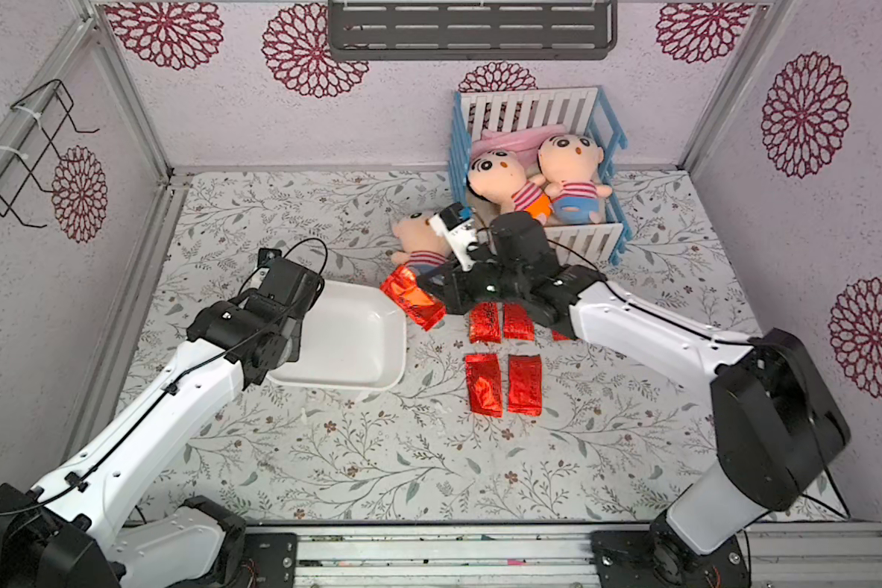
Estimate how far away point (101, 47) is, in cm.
100.8
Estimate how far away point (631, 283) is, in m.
1.054
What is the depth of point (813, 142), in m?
0.919
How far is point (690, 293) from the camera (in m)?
1.040
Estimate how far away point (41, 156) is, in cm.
80.9
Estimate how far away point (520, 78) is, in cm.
112.5
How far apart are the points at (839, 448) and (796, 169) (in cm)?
63.8
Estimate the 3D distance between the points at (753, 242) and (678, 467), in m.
0.495
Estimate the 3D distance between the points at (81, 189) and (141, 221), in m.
0.241
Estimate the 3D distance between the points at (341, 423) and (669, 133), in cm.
92.3
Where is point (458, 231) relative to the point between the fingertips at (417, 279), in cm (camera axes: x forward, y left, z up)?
-7.7, -5.4, 7.5
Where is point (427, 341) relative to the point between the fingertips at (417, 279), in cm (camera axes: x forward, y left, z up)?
12.5, -2.1, -12.2
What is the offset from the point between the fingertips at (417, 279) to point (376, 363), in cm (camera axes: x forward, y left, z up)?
9.1, 6.7, -15.1
